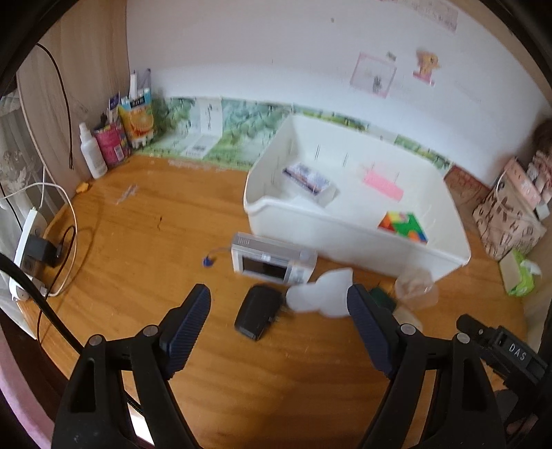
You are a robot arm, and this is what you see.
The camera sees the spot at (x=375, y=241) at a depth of 217 millimetres.
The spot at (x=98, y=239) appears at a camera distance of 253 millimetres.
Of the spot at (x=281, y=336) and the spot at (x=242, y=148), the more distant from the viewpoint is the spot at (x=242, y=148).
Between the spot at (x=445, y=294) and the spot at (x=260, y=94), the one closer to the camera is the spot at (x=445, y=294).
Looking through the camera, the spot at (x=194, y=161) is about 384 millimetres away.
